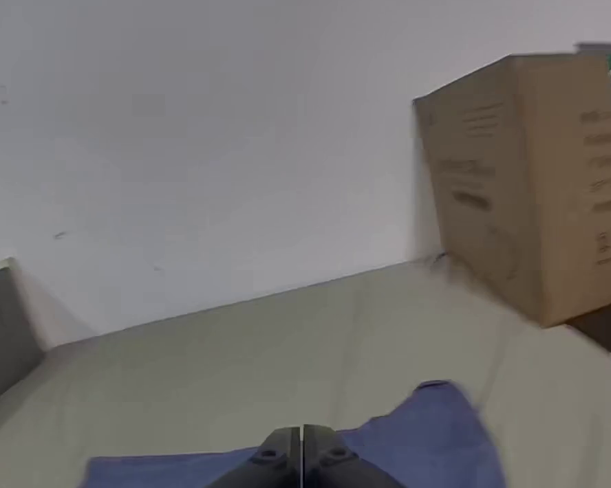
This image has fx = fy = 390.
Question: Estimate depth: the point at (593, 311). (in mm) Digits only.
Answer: 631

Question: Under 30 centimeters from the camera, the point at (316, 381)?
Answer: no

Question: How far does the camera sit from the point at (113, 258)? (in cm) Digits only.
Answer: 122.5

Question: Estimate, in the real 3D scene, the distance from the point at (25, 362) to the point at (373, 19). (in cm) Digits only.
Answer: 164.1

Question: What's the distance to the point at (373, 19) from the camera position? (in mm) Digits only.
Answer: 1090

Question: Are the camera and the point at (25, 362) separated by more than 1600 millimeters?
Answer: no

